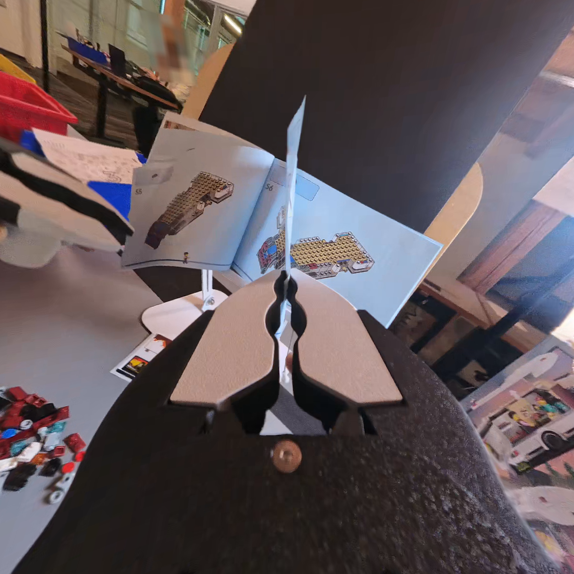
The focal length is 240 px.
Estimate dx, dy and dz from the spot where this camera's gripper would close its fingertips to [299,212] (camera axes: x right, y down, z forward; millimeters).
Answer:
(13, -71, 112)

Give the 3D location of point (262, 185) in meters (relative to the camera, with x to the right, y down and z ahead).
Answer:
(-0.026, -0.111, 0.263)

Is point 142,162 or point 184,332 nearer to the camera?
point 184,332

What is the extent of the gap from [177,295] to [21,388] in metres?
0.226

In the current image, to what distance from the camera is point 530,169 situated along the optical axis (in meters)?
3.441

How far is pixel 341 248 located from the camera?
245mm

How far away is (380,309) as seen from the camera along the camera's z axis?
0.233 metres

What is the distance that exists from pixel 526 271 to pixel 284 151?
3.156 meters

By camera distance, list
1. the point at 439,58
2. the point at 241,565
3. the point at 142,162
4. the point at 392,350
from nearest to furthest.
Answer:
the point at 241,565
the point at 392,350
the point at 439,58
the point at 142,162

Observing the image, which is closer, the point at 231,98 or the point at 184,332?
the point at 184,332

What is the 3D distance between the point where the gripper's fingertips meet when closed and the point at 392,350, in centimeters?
8.0

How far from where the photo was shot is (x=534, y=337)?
4.556 feet

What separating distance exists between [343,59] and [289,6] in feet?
0.286

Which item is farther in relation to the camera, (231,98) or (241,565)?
(231,98)

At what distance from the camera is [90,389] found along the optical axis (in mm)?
264

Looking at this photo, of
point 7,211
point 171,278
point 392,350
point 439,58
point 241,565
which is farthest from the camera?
point 171,278

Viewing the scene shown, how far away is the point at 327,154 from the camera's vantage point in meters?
0.249

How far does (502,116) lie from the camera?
21.4 cm

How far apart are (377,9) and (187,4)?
6872 millimetres

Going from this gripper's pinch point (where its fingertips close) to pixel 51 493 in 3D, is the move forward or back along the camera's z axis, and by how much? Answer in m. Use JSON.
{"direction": "forward", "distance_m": 0.050}

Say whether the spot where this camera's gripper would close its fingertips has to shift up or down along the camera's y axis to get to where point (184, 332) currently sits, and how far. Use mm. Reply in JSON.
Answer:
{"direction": "down", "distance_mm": 25}

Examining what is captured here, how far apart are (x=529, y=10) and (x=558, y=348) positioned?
31.5 cm

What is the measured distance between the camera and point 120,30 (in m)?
4.455

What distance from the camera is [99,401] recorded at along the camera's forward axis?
0.849 feet

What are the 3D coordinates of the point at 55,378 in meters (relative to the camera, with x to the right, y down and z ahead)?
(-0.248, 0.098, 0.258)

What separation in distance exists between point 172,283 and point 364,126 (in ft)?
1.303

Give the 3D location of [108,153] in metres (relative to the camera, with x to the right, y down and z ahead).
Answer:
(-0.435, -0.326, 0.588)
